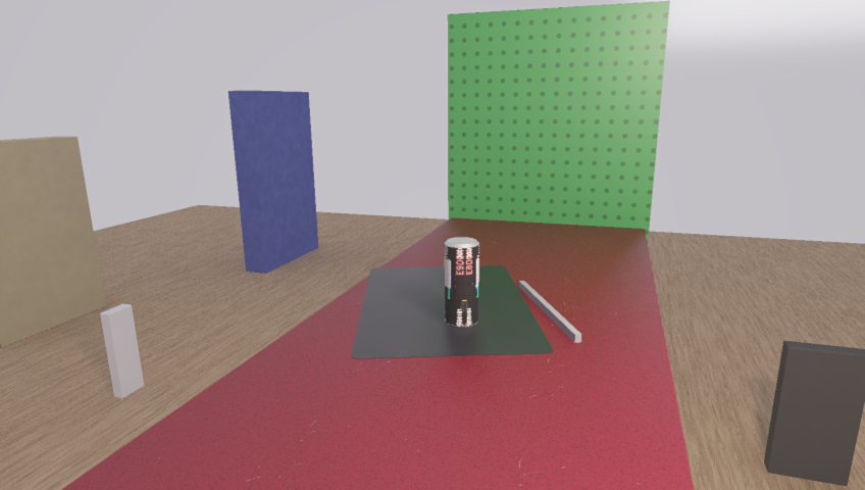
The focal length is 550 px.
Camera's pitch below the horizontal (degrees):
15
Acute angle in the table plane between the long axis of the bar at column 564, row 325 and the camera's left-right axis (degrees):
80
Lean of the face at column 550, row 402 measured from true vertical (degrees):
90
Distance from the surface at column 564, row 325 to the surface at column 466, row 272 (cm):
16.9
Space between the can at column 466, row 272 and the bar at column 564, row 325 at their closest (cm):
11.9
